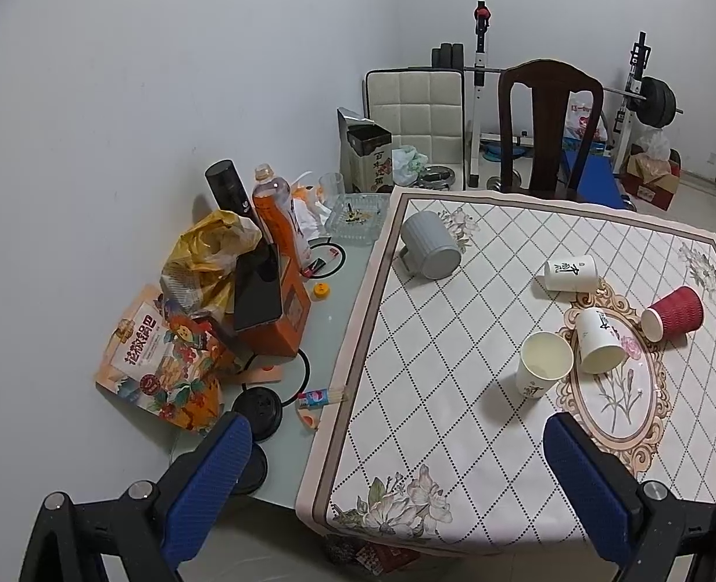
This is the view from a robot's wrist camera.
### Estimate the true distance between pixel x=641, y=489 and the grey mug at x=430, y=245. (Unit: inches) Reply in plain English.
Going straight from pixel x=641, y=489 to the grey mug at x=430, y=245 covers 21.8 inches.

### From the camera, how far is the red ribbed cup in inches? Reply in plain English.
From the lens, the red ribbed cup is about 16.6 inches away.

